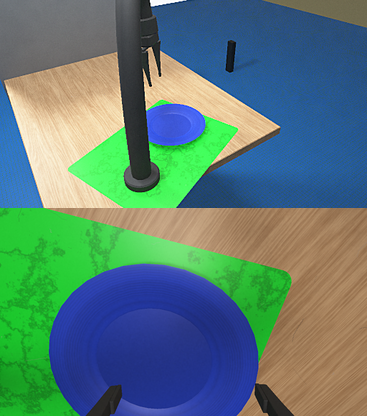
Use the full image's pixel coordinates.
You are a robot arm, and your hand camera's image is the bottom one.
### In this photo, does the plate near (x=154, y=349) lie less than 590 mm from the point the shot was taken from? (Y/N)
Y

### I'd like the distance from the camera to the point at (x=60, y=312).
243 mm

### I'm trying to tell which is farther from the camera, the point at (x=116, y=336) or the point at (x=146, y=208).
The point at (x=116, y=336)

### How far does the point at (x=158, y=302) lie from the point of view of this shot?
243 mm

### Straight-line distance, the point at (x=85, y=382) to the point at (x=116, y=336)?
65 mm

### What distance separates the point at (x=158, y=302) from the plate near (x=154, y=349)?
53 mm

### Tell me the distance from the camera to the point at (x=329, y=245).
227 mm

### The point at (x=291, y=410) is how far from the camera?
292 mm

